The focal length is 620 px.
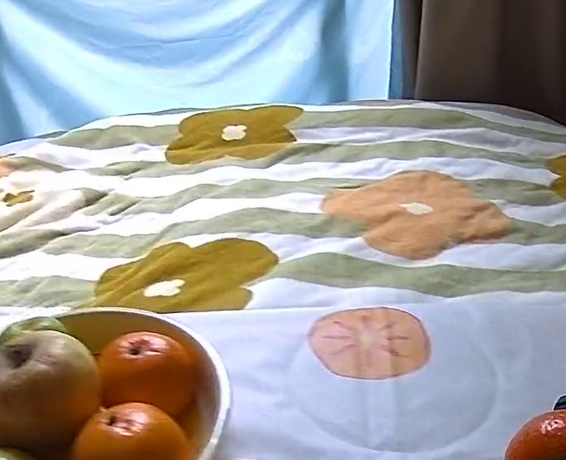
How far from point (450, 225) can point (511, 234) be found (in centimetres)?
9.6

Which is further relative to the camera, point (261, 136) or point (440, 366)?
point (261, 136)

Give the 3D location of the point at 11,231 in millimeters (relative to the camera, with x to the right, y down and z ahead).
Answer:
(-473, -15, 1019)

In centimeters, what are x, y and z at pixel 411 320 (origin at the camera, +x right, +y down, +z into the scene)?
(9.2, 6.3, 43.5)

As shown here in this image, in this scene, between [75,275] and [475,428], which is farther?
[75,275]

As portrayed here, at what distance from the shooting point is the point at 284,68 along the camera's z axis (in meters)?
1.662

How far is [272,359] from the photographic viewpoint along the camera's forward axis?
40.5 cm

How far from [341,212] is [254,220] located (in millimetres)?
134

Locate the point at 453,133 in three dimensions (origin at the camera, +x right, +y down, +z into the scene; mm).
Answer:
(341, -206, 1218)

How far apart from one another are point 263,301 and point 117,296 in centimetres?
21.1

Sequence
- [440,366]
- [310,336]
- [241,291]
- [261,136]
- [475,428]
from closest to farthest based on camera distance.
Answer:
[475,428]
[440,366]
[310,336]
[241,291]
[261,136]

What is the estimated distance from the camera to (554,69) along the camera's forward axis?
148.5cm

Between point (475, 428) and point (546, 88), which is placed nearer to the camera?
point (475, 428)

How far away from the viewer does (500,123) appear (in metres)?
1.294

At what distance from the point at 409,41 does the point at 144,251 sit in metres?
0.973

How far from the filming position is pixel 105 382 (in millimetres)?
330

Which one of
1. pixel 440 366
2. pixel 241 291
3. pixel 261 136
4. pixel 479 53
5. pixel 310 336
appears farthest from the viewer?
pixel 479 53

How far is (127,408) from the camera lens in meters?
0.294

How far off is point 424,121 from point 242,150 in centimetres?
37.6

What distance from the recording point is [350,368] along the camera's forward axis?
39.3cm

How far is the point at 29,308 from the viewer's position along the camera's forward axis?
0.819m

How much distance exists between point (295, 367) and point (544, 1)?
139.0 cm

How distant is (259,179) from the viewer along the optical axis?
42.94 inches
